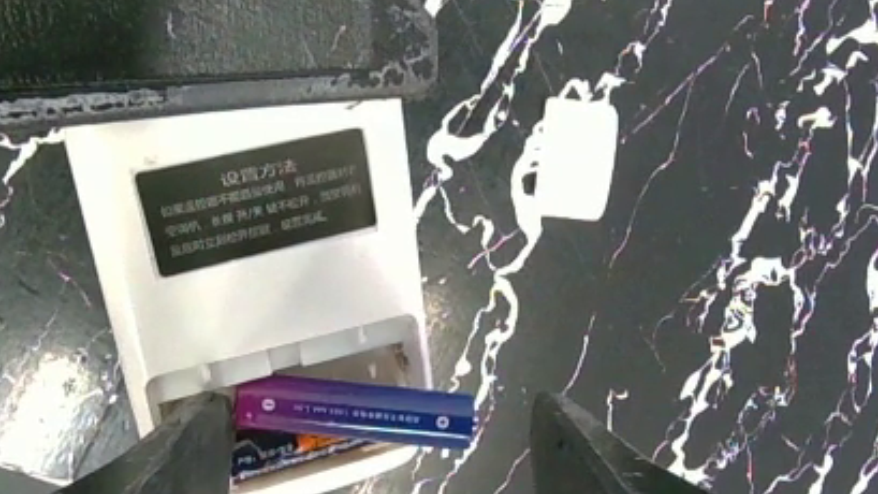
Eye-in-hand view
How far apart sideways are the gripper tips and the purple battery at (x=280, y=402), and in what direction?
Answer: 1.8 centimetres to the left
